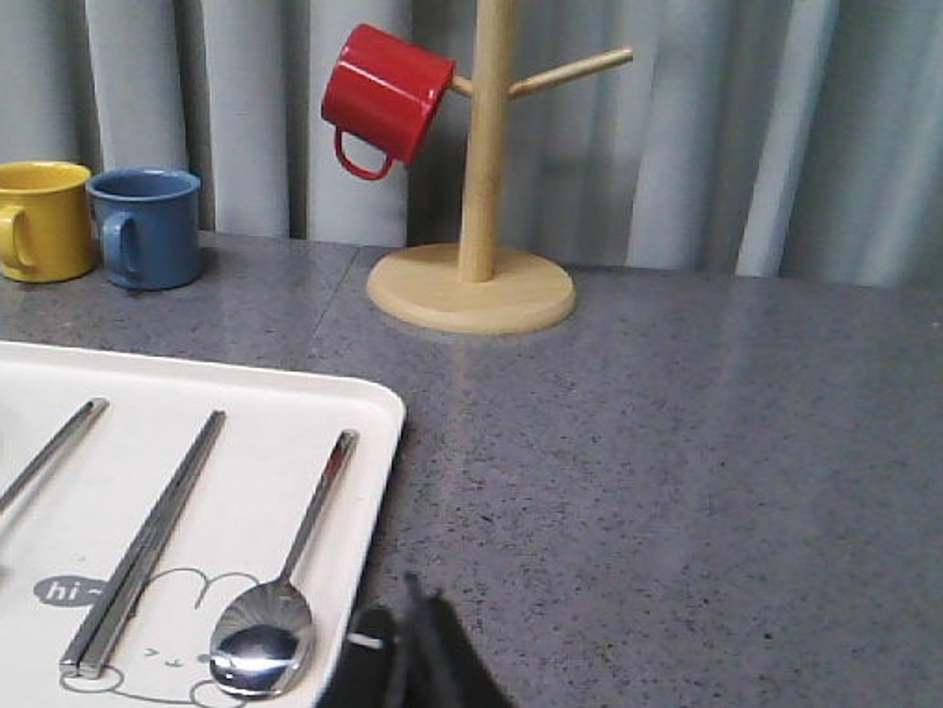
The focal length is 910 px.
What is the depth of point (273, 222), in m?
0.750
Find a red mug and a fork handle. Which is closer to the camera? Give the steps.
Red mug: at (387, 84), depth: about 57.9 cm
Fork handle: at (97, 404), depth: about 49.2 cm
Compare the depths: 49.2 < 57.9
Answer: fork handle
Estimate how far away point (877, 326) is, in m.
0.633
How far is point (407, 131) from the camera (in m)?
0.587
